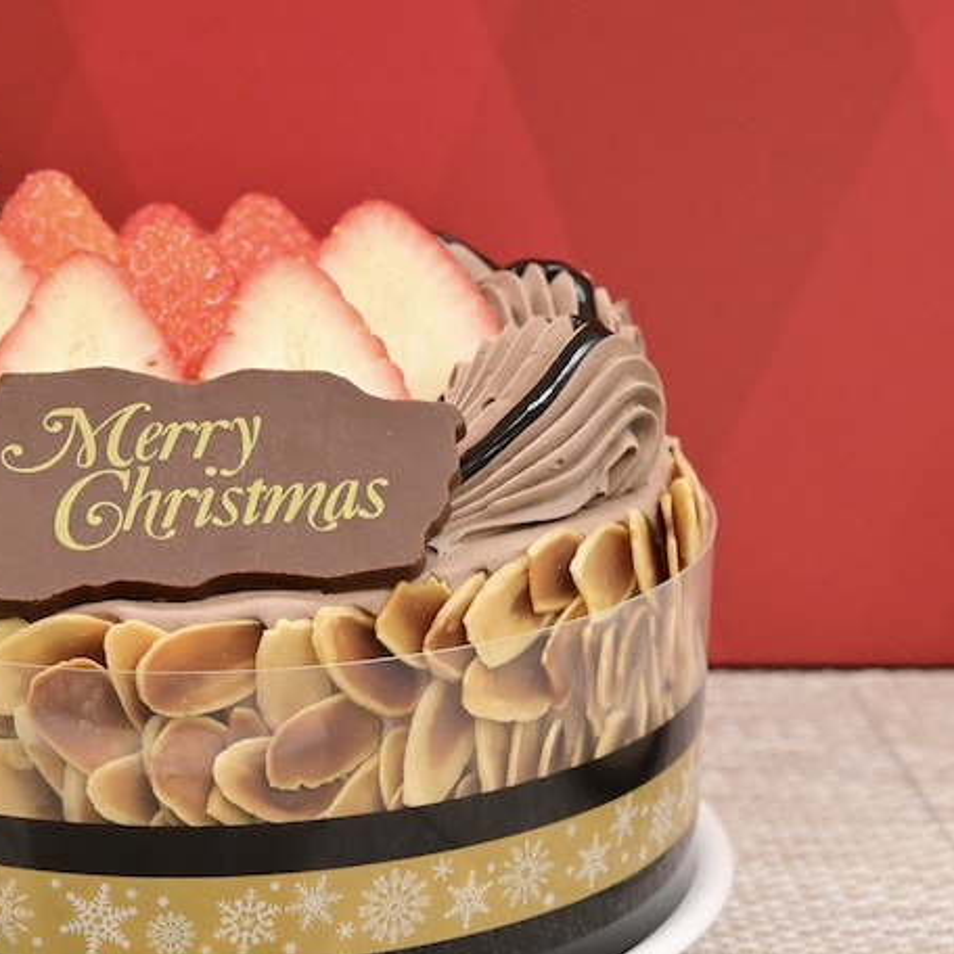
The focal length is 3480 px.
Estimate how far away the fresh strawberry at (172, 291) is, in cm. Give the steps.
Edge pixels: (138, 210), (215, 344)
Actual size ≈ 2.1 cm
Apparent size = √((215 − 138)² + (344 − 210)²) = 155 px
Distance = focal length × actual size / apparent size = 3480 × 2.1 / 155 = 47.1 cm
